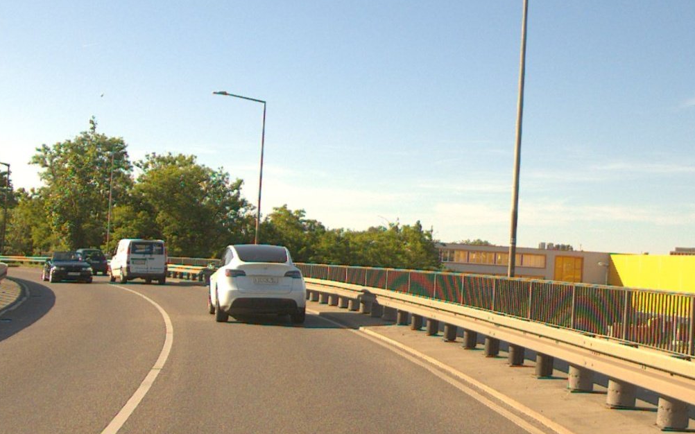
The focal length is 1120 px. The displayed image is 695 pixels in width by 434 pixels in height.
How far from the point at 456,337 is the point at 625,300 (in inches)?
113

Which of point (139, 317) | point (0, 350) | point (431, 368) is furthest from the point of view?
point (139, 317)

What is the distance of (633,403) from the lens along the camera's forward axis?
10.8 meters

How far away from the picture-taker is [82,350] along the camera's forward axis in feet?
55.3

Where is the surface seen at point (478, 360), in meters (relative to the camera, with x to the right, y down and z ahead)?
(1.81, 1.89, 15.41)

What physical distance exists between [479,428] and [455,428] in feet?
0.73

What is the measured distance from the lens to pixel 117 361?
50.0 ft

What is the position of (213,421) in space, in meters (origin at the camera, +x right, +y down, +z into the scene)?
(-1.21, 1.77, 10.16)

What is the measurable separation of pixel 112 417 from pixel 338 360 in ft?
19.4

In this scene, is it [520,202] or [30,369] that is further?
[520,202]

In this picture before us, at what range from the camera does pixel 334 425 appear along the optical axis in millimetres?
9933

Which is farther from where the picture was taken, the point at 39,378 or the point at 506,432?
the point at 39,378

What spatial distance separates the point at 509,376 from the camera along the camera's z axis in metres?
13.5

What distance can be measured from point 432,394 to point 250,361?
13.1 ft

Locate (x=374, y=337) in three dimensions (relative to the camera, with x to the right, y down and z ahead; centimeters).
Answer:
(48, 206, 1992)

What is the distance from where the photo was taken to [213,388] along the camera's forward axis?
12525mm

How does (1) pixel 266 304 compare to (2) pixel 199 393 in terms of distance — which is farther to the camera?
(1) pixel 266 304

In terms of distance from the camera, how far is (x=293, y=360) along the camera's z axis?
1561 centimetres

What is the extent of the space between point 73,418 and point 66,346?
7.48 meters

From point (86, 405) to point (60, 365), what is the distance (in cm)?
398

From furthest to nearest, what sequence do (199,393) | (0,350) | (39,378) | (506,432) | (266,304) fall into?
(266,304) → (0,350) → (39,378) → (199,393) → (506,432)

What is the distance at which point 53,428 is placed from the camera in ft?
31.5

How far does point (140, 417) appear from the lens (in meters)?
10.2
